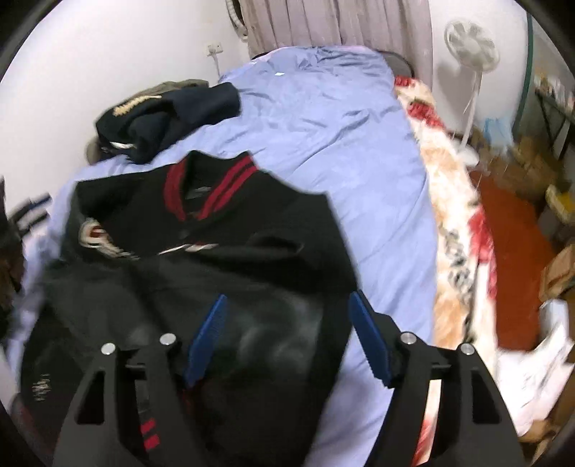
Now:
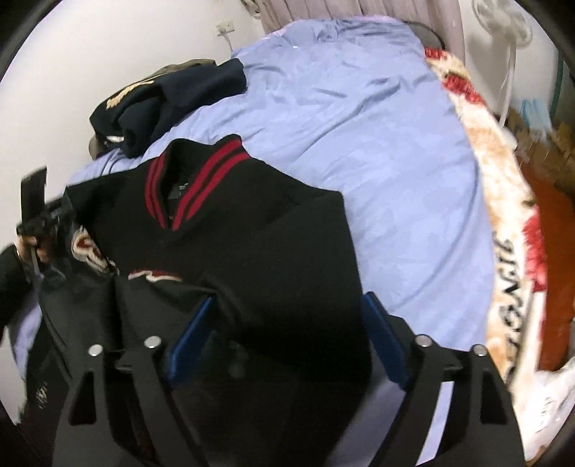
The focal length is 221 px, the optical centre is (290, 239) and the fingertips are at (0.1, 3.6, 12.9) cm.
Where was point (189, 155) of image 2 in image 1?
[205, 165]
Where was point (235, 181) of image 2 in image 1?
[250, 187]
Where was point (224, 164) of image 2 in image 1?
[242, 174]
